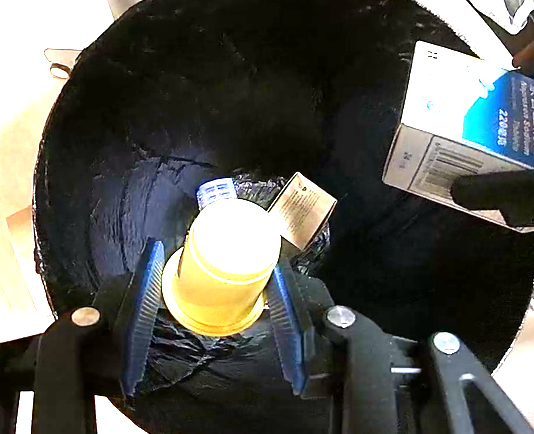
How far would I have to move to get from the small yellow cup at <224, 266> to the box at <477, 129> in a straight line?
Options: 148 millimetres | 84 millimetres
84 millimetres
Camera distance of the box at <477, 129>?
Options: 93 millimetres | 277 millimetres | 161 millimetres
93 millimetres
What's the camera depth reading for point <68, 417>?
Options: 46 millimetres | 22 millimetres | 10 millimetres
46 millimetres
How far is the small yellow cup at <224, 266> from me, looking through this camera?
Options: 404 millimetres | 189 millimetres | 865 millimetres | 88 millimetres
88 millimetres
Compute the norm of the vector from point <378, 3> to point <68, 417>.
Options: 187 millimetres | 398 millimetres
187 millimetres
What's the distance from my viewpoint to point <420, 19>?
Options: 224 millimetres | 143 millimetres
143 millimetres
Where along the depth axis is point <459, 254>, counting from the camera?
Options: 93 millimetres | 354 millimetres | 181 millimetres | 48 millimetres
181 millimetres
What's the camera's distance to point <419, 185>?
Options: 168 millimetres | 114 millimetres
114 millimetres
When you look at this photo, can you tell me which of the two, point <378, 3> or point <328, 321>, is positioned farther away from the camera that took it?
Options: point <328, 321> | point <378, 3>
point <378, 3>
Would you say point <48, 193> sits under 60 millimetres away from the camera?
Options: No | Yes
No
